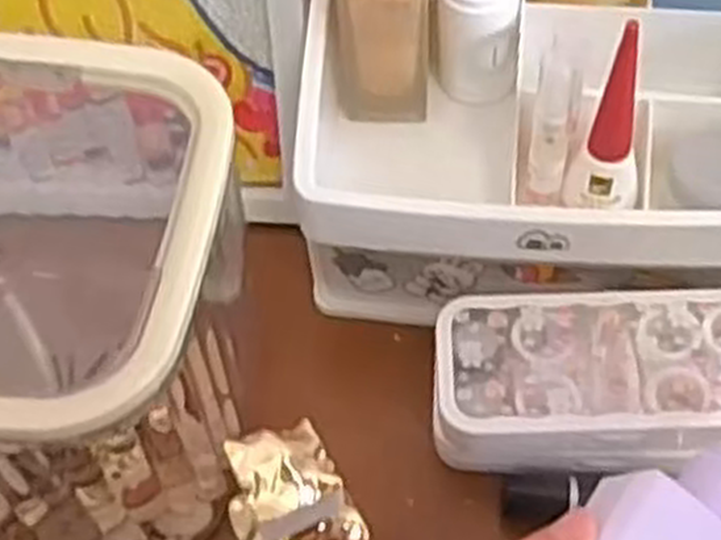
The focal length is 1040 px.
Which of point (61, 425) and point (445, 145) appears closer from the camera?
point (61, 425)

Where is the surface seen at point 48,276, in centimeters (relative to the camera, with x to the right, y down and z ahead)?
(-14.0, 0.4, 48.3)

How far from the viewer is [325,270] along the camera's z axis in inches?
18.00

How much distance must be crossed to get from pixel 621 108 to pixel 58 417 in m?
0.217

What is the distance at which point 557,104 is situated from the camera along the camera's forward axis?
1.237 ft

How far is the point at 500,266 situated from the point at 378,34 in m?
0.105

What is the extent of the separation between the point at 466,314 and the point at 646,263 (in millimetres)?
76

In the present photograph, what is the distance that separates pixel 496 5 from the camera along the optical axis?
0.422m

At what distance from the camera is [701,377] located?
402 millimetres

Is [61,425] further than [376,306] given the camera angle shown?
No

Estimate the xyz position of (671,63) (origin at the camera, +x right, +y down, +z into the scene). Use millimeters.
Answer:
(126, -83, 420)

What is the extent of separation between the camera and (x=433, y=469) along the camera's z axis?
0.435 metres

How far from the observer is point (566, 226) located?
407mm

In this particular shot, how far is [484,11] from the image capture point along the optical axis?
422 mm

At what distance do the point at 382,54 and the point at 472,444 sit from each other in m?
0.160

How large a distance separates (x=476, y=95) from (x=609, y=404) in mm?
149

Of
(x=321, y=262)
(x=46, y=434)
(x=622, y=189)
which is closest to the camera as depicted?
(x=46, y=434)

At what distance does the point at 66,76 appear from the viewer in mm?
386

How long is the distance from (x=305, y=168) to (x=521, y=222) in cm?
8.7

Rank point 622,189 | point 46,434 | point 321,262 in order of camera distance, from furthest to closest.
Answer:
point 321,262, point 622,189, point 46,434

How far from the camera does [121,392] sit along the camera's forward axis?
12.02 inches

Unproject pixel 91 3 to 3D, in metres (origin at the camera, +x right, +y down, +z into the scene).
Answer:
(-0.112, -0.111, 0.457)
